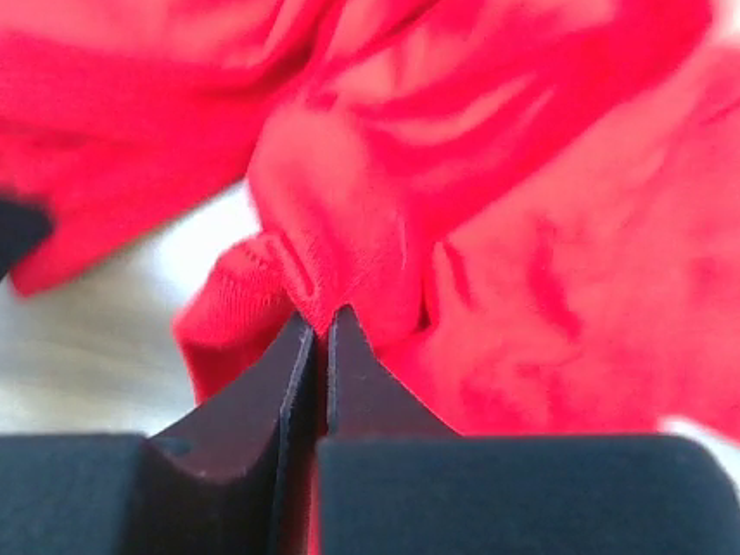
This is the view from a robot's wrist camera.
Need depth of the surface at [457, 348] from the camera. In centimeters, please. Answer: About 24.8 centimeters from the camera.
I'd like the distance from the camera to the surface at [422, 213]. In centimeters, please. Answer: Looks like 24.4 centimeters.
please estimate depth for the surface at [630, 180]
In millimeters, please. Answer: Depth: 262 millimeters.
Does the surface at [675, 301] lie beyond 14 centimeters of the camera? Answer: yes
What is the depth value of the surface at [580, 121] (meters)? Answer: Roughly 0.253 meters from the viewpoint.
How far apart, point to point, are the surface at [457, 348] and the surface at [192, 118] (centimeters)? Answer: It comes to 13.6 centimeters.
